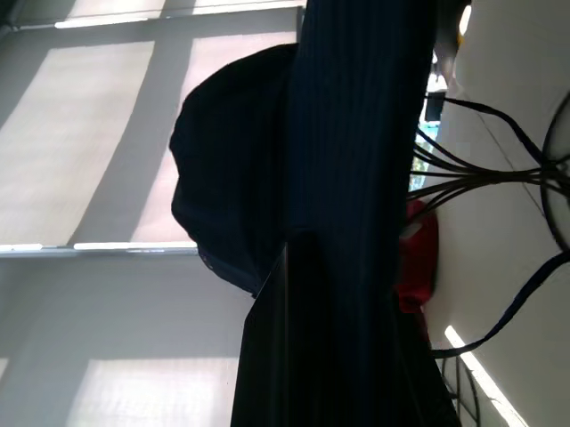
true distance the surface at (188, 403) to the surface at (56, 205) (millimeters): 756
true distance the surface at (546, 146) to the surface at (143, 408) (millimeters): 935
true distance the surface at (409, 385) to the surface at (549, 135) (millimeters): 309
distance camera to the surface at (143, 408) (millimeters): 830
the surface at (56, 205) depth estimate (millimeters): 1118
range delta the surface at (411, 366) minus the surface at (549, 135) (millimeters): -217
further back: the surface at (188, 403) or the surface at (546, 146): surface at (188, 403)
